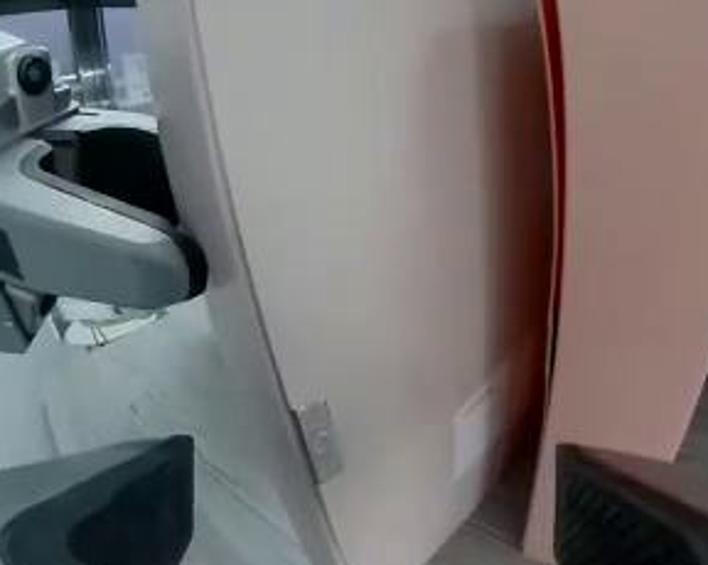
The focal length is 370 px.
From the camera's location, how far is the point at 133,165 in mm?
158

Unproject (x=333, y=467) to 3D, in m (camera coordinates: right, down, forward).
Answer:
(-0.009, 0.074, 0.141)

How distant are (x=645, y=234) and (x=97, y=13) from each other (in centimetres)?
392.8

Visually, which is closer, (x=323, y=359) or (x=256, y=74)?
(x=256, y=74)

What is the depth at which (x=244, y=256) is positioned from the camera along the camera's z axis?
0.317 feet

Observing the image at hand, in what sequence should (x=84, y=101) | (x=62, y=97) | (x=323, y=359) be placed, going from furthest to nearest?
1. (x=84, y=101)
2. (x=62, y=97)
3. (x=323, y=359)

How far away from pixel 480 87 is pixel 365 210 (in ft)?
0.265

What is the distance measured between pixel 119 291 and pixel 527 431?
28.9 cm

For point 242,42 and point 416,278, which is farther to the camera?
point 416,278

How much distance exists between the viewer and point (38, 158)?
0.111 meters

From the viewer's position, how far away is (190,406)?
398 millimetres

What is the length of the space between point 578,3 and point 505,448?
0.263 metres

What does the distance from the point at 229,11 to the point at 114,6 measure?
3.905 m

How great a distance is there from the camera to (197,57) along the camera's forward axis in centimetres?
7.1

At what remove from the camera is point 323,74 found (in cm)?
10.5

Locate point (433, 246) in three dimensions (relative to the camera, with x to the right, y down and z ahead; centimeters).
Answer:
(3.2, -1.4, 14.4)

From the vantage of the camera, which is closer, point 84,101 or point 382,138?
point 382,138

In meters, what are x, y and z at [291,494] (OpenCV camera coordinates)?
(-0.028, 0.093, 0.150)

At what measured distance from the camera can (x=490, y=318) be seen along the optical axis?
185mm

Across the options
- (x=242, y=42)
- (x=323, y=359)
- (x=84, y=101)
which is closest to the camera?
(x=242, y=42)

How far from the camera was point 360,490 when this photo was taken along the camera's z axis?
14.6 cm

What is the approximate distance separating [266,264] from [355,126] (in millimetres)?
55

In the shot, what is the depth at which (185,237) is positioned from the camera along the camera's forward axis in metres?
0.108
